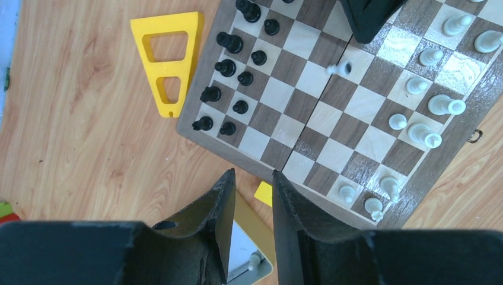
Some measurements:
What lateral offset separates the board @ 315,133 from the gripper's fingertips?
[a] 65 mm right
[b] 65 mm left
-> a
Give me the side offset to the small white pawn @ 430,56, measured from the fingertips.
[a] 157 mm left
[b] 157 mm right
-> b
What is the fingertip distance to the pale pawn @ 456,24?
[a] 222 mm
[b] 109 mm
-> a
How far away along the pointing direction is the board from the gripper fingertips?
[a] 105 mm
[b] 74 mm
-> a
